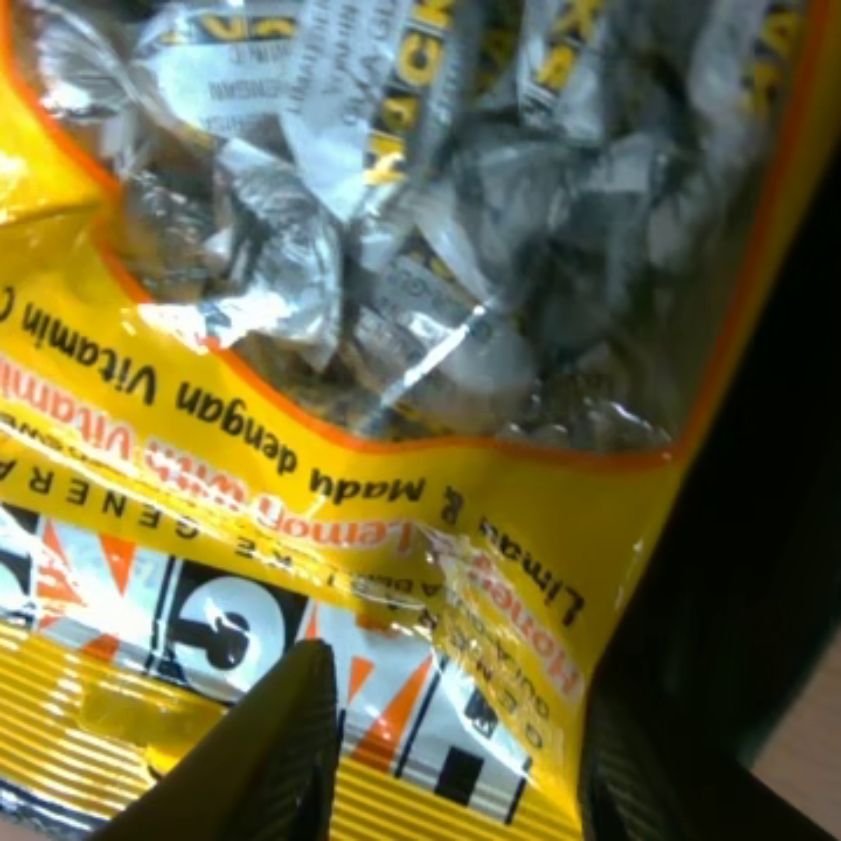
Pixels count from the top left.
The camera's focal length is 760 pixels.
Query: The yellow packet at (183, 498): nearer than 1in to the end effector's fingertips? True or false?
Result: False.
